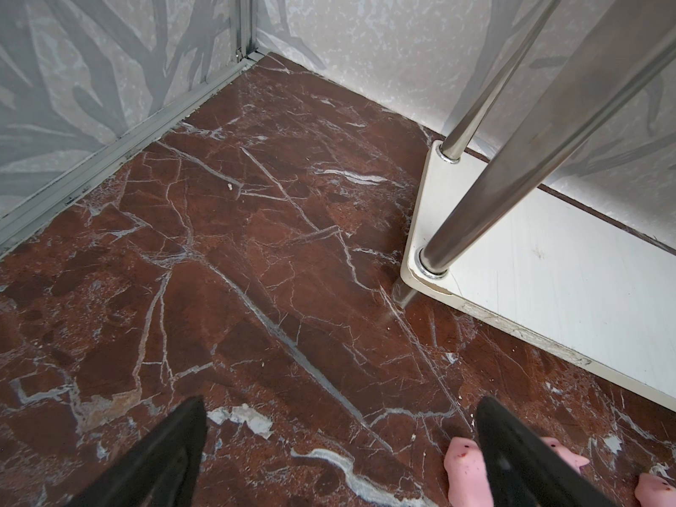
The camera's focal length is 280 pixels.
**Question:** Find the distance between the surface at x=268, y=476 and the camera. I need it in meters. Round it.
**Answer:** 0.19 meters

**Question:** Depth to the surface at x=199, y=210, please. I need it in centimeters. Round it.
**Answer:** 29 centimeters

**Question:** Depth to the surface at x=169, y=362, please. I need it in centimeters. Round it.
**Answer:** 21 centimeters

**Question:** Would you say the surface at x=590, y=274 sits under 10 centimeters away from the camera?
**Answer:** no

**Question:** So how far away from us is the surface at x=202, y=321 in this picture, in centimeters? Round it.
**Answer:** 24 centimeters

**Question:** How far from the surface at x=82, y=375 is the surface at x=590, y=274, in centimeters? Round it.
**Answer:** 45 centimeters

